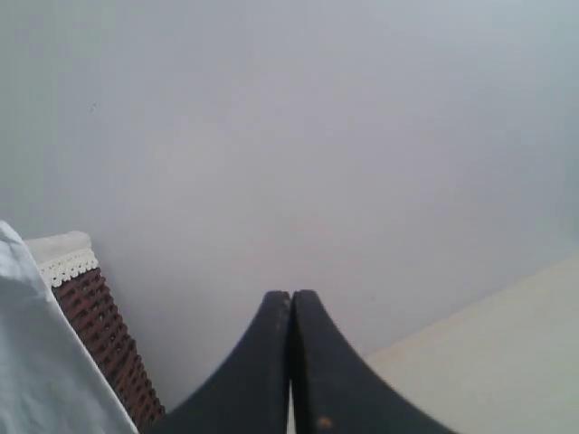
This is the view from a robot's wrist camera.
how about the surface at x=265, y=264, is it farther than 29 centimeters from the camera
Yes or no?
yes
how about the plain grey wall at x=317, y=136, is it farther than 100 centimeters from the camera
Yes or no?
no
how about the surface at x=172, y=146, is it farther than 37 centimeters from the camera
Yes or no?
yes
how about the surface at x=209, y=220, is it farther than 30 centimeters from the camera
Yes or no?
yes
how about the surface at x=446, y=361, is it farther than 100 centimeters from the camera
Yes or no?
no
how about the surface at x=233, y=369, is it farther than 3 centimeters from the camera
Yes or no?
yes
